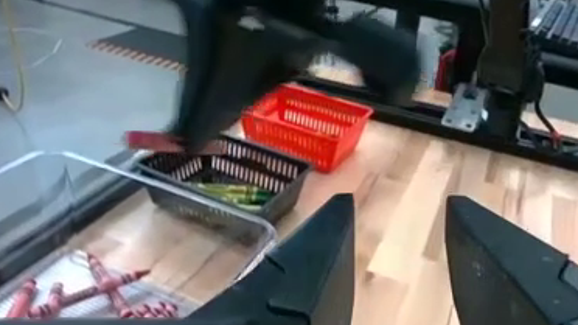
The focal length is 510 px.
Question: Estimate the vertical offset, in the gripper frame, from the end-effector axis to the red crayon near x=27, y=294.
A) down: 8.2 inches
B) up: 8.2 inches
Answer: A

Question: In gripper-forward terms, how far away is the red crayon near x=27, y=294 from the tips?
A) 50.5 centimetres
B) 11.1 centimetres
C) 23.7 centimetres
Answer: C

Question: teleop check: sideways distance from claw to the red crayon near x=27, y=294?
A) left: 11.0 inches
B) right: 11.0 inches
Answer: A

